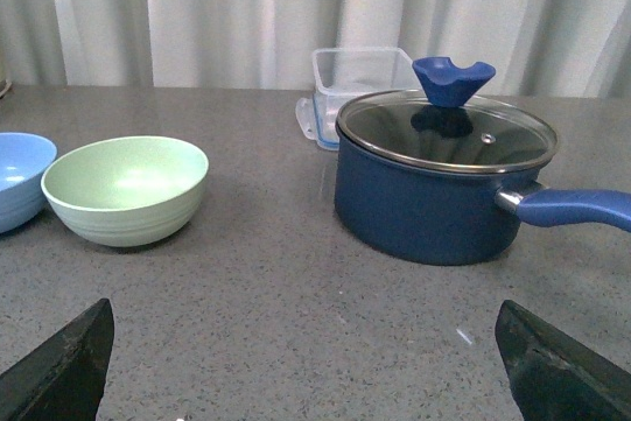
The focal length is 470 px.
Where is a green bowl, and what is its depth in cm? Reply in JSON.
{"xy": [121, 190], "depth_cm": 43.8}
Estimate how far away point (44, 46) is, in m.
0.783
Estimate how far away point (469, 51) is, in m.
0.721
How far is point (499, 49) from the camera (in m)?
0.714
